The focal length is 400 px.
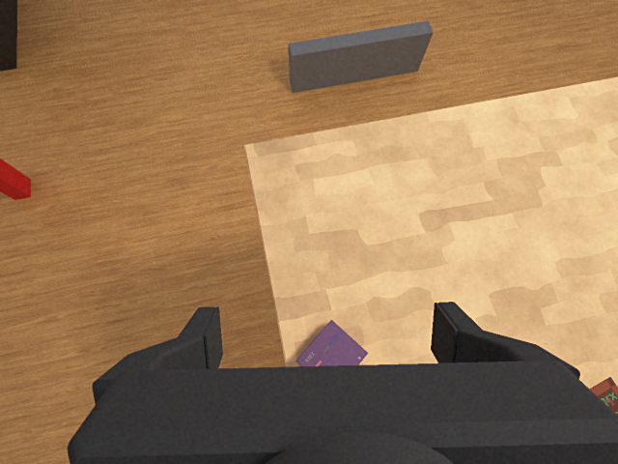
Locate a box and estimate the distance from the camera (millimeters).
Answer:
(332, 349), 451 millimeters

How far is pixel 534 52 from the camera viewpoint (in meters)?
1.692

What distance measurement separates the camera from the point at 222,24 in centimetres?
171.0

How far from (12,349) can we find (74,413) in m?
0.303

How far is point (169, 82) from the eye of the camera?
161.3 cm

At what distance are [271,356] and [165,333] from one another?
0.360 metres

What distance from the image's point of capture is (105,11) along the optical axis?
1.722 metres

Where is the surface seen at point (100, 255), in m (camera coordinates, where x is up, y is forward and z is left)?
(-0.083, 1.385, 0.729)

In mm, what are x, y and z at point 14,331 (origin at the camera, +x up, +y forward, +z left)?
(-326, 1302, 968)

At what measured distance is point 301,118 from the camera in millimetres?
1571

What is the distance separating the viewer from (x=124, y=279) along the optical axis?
1.360 m

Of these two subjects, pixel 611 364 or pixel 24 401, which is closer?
pixel 611 364

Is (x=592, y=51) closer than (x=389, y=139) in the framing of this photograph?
No

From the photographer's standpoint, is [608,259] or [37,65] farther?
[37,65]

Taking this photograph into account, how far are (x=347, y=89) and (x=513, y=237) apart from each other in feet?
4.094

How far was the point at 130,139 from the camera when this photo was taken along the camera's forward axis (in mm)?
1529

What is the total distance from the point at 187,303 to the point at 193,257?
15.8 cm

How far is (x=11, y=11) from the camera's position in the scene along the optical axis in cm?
166.0
